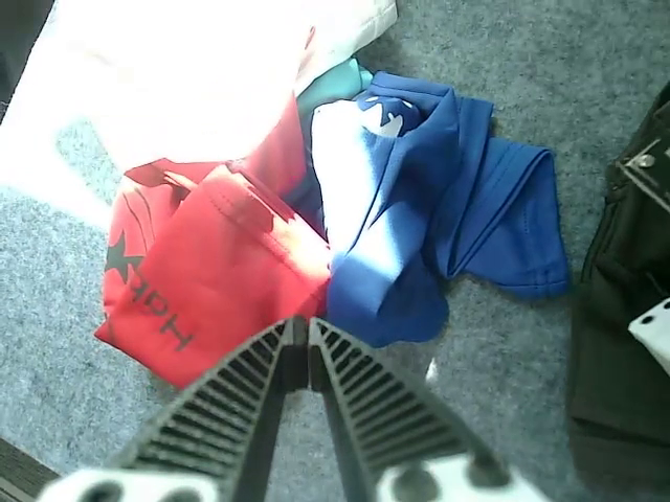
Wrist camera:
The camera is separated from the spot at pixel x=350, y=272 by 221 millimeters.
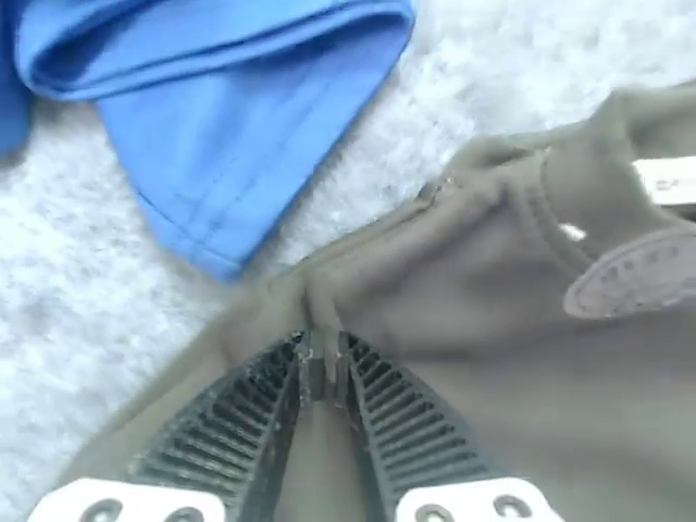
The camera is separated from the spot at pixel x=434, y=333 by 130 millimeters.
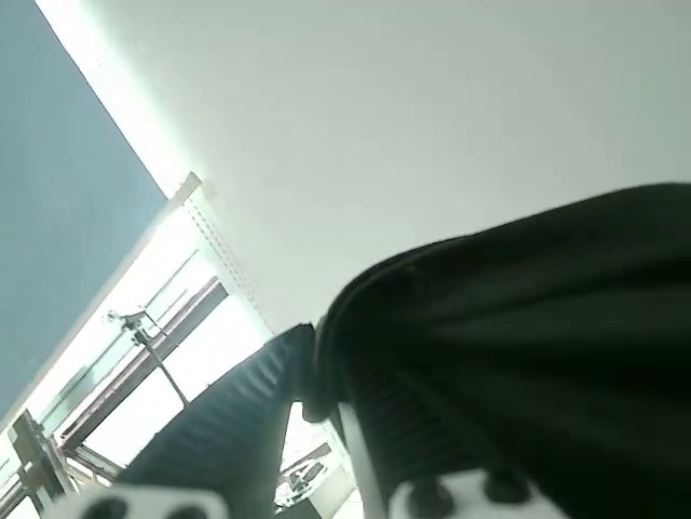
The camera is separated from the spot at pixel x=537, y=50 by 499 millimeters.
